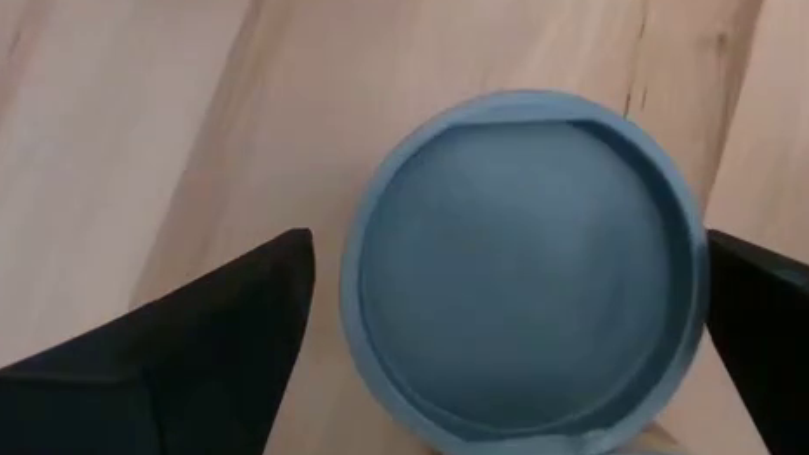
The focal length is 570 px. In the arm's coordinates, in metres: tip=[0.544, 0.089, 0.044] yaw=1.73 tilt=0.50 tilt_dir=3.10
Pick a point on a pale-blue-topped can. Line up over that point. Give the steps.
Pale-blue-topped can: pixel (523, 273)
Going straight down, the gripper lands at: (512, 249)
Error right in the image ≈ 0.000 m
Error up in the image ≈ -0.004 m
Image right, in the arm's axes = (cos(yaw), sin(yaw)) = (cos(1.73), sin(1.73)) = (-0.159, 0.987)
Image up, in the arm's axes = (-sin(yaw), cos(yaw)) = (-0.987, -0.159)
Move = error right * image right + error up * image up = 0.000 * (-0.159, 0.987) + (-0.004) * (-0.987, -0.159) = (0.004, 0.001) m
Target = tip + move = (0.544, 0.089) + (0.004, 0.001) = (0.548, 0.090) m
Length of the move = sqrt(0.004^2 + 0.001^2) = 0.004 m
Lined up before moving (within 0.02 m)? 0.004 < 0.02, so yes
